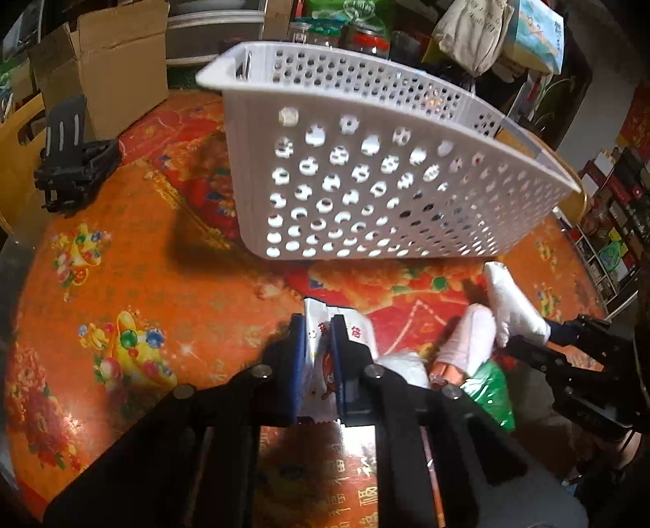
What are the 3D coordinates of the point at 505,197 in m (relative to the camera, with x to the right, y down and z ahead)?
(0.118, -0.042, 0.131)

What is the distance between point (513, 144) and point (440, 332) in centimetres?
23.3

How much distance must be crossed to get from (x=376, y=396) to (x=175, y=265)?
0.516 feet

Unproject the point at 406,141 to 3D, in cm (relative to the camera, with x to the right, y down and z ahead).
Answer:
(3.5, -5.1, 9.3)

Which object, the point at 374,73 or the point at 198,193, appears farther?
the point at 374,73

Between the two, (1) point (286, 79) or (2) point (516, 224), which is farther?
(1) point (286, 79)

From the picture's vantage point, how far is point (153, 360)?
0.120 m

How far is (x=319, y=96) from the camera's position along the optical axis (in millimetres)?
74

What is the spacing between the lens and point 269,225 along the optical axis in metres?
0.136

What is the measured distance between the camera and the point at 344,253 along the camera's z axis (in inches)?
6.74

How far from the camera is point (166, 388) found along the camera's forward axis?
113mm

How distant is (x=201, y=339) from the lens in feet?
0.448

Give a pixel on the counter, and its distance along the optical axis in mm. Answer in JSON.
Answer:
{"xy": [129, 284], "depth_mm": 141}

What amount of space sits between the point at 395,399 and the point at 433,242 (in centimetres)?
13.3

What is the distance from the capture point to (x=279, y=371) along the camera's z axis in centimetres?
8.2

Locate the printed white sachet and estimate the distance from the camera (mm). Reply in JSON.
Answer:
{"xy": [319, 367], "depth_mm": 112}

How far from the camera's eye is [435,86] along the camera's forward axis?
0.787 ft

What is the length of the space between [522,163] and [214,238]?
21.5 cm

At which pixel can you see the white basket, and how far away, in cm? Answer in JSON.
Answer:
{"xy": [385, 193], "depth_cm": 12.0}

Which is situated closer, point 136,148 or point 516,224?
point 516,224
